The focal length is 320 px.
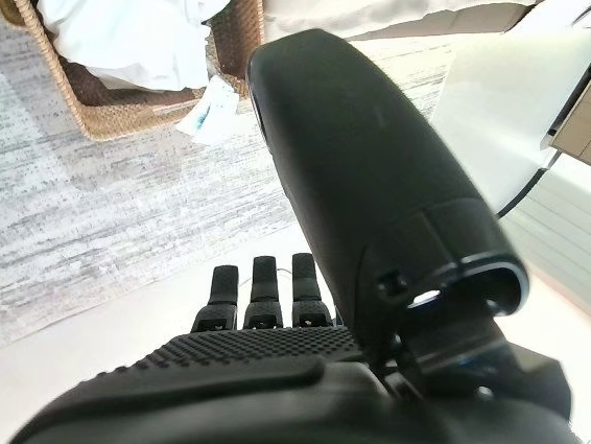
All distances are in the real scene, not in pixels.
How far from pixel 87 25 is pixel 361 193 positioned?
1.469 ft

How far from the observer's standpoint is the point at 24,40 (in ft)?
1.856

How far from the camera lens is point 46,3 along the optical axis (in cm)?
33.1

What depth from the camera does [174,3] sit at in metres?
0.366

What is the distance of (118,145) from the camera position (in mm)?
787

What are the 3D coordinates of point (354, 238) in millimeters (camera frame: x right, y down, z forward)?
(9, 3, 51)

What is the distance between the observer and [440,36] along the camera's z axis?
672 millimetres

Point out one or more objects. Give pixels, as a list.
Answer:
- white garment (210, 107)

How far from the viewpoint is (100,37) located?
36.2 centimetres

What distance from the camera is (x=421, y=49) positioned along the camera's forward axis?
107.6 centimetres

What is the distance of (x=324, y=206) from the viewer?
56 mm

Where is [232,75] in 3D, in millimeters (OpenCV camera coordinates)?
(-117, -273, 585)
